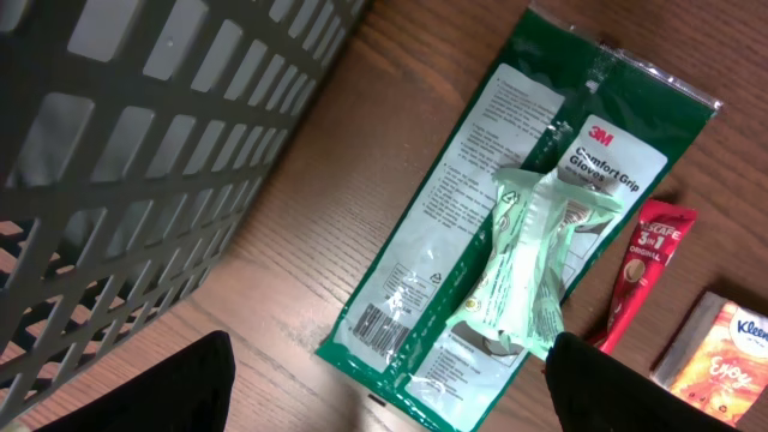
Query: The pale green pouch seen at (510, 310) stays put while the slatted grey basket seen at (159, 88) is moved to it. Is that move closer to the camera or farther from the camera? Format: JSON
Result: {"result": "farther"}
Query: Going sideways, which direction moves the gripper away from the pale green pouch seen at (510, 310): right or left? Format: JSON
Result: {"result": "left"}
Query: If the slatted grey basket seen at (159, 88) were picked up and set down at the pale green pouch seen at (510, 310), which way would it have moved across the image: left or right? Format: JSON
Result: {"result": "right"}
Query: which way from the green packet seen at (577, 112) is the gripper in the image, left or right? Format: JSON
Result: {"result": "left"}
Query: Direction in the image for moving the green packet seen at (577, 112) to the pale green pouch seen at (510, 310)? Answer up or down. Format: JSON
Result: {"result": "down"}
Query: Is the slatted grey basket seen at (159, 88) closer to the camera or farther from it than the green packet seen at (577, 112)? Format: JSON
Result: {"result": "closer"}
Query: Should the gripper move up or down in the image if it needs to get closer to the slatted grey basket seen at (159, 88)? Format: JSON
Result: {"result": "up"}
